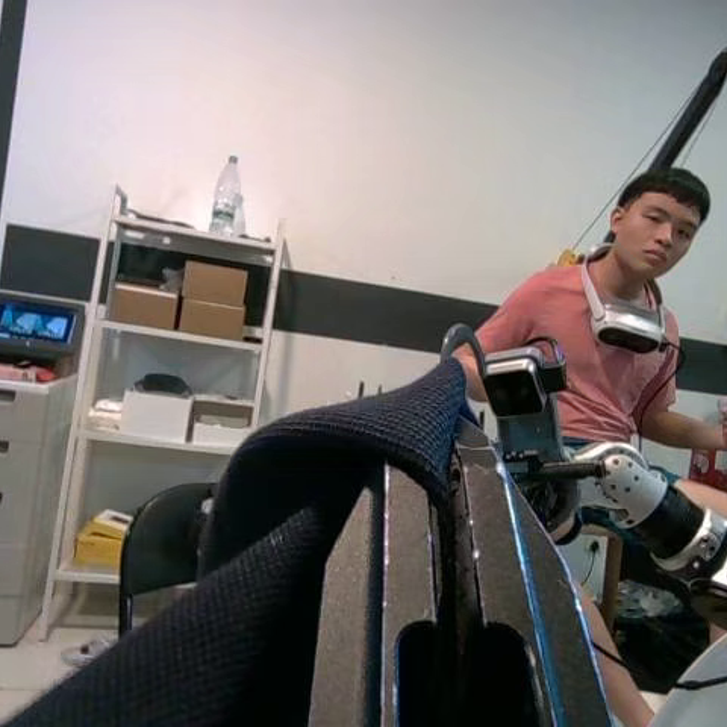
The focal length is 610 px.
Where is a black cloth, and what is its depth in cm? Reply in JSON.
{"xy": [226, 658], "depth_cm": 7.7}
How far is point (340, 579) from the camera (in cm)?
7.2
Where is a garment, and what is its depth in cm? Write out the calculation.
Position in the image: (612, 382)
Edge pixels: (520, 287), (641, 414)
Apparent size = √((641 - 520)² + (414 - 287)²) = 175 px
Real size ≈ 33.6 cm
Depth = focal length · real size / apparent size = 610 · 33.6 / 175 = 117.1 cm
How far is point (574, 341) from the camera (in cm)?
110.2
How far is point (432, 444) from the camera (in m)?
0.091
